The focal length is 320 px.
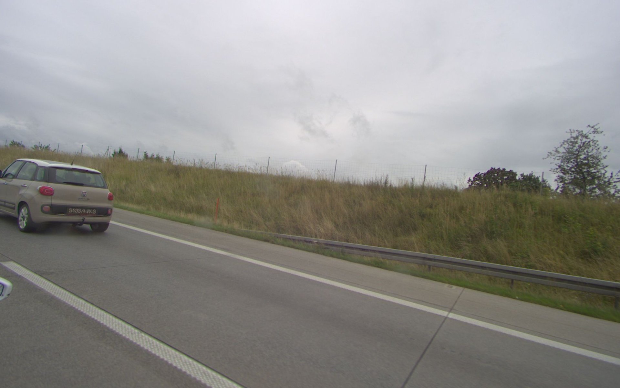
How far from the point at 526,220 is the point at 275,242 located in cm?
994

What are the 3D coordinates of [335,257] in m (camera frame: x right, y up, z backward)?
(0.72, -1.58, -9.55)

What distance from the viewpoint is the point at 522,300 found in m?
7.20

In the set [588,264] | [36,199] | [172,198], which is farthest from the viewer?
[172,198]

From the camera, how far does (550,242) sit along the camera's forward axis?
38.2 feet

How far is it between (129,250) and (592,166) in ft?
135

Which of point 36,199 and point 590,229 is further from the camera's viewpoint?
point 590,229

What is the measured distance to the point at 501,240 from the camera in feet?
39.1

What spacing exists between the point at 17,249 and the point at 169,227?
18.3 feet

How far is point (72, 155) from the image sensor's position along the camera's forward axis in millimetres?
35659

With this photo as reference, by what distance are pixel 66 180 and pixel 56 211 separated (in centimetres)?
72

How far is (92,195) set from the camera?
21.5ft

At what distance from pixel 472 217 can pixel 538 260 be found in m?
2.99

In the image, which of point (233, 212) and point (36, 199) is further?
point (233, 212)

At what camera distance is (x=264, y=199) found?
1842 centimetres

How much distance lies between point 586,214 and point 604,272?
3133 millimetres

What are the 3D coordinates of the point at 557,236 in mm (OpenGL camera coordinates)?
(9109, -1217, -11813)

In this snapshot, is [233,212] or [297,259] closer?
[297,259]

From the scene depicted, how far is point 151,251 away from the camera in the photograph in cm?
704

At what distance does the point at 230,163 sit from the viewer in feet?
79.3

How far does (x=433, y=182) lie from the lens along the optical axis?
16.4m

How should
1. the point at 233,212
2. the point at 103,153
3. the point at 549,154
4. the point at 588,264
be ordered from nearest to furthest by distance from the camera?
the point at 588,264 < the point at 233,212 < the point at 103,153 < the point at 549,154

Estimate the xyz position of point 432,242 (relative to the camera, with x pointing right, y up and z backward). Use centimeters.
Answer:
(478, -152, -1263)
